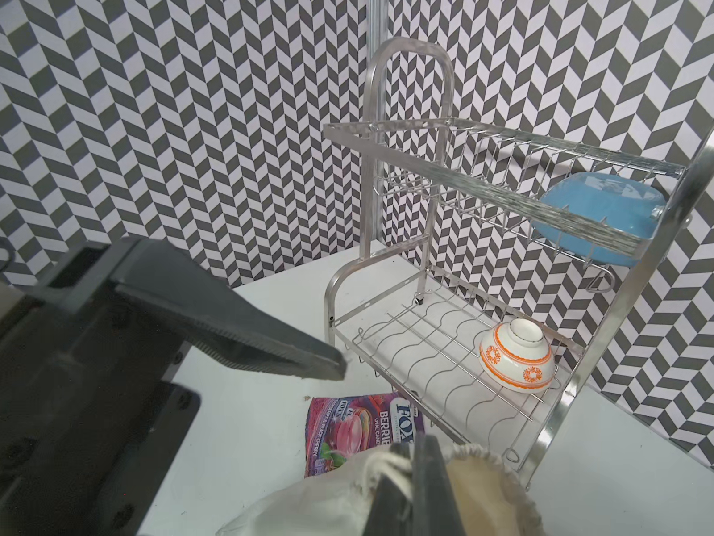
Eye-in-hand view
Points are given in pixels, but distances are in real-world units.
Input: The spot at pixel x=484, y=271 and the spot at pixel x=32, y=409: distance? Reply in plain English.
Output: Looks like 59.8 cm.
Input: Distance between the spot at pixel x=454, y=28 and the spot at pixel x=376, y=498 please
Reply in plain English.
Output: Roughly 61.5 cm.
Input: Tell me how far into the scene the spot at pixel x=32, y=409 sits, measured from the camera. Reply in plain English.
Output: Roughly 8.0 cm from the viewpoint.
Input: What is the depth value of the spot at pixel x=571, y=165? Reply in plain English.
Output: 39.7 cm from the camera.
